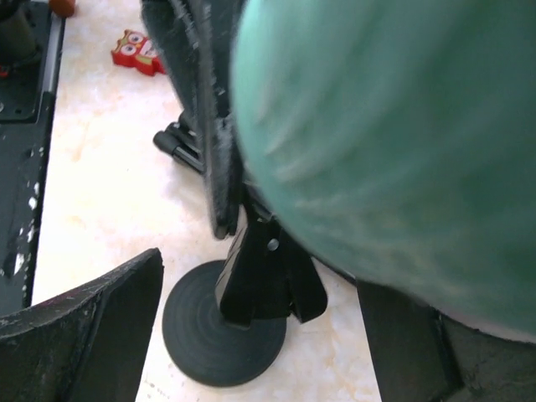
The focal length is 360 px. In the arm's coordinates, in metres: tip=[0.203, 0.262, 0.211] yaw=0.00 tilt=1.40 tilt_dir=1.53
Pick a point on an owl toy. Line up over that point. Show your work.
Owl toy: pixel (134, 54)
Going straight down, the gripper lands at: (259, 253)
Error right in the picture ≈ -0.124 m
Error up in the picture ≈ 0.322 m
Picture right, in the arm's axes = (cos(yaw), sin(yaw)) = (cos(0.00), sin(0.00)) = (1.000, 0.000)
Picture up, in the arm's axes = (-sin(yaw), cos(yaw)) = (0.000, 1.000)
Move = error right × picture right + error up × picture up = -0.124 × (1.000, 0.000) + 0.322 × (0.000, 1.000) = (-0.124, 0.322) m
Target = tip + move = (0.203, 0.262) + (-0.124, 0.322) = (0.079, 0.584) m
Distance to move = √((-0.124)² + 0.322²) = 0.345 m
Lined up already (within 0.02 m)? 0.345 ≥ 0.02, so no
